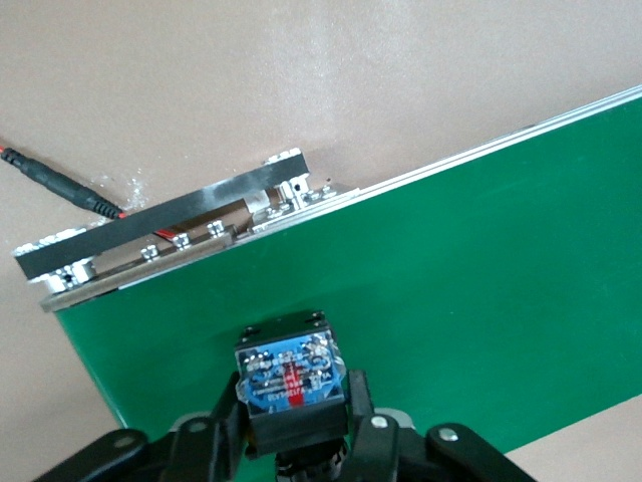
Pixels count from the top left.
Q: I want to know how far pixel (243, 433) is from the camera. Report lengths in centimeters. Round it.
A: Depth: 14 cm.
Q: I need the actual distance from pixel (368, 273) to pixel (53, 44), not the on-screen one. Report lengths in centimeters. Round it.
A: Just about 19 cm.
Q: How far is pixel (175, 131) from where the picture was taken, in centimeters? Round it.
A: Looks like 21 cm.
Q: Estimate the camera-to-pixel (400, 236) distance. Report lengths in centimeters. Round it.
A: 17 cm, roughly.
